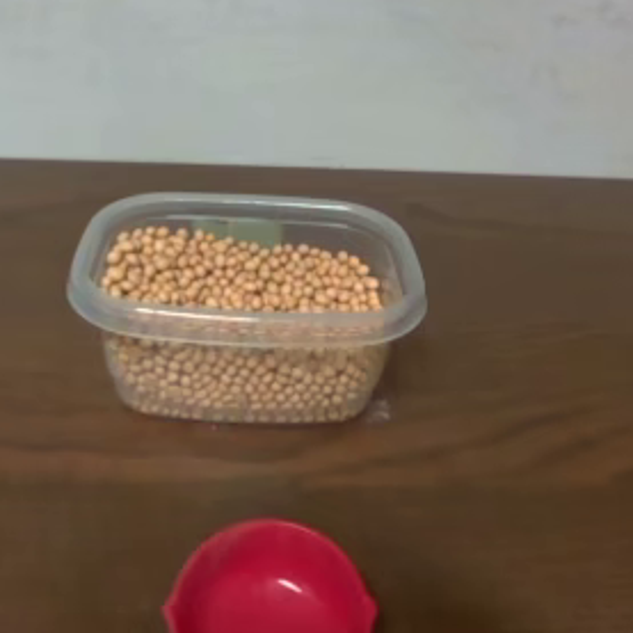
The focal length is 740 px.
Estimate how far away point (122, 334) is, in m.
0.311
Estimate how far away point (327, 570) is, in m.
0.249
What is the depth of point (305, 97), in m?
0.596
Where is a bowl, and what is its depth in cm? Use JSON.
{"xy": [270, 606], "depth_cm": 25.2}
